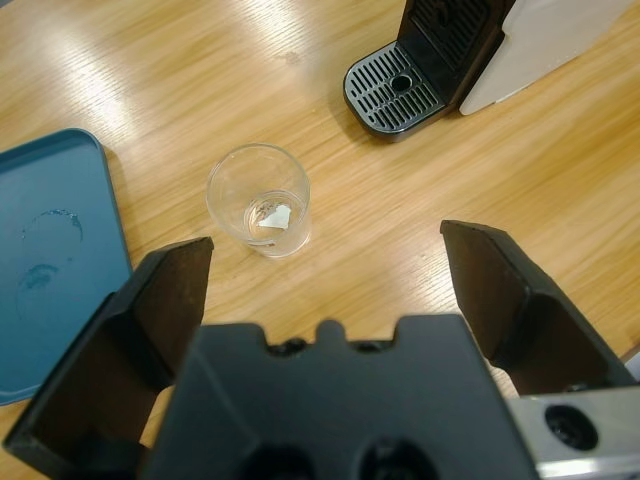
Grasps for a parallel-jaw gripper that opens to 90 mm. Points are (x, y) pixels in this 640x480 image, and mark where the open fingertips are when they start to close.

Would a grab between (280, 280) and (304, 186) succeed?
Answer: No

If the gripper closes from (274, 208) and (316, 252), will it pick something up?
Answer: Yes

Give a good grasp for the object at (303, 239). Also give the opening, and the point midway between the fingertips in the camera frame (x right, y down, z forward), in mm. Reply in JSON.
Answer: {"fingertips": [[272, 218], [304, 254]], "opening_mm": 39, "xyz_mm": [-30, -18, 236]}

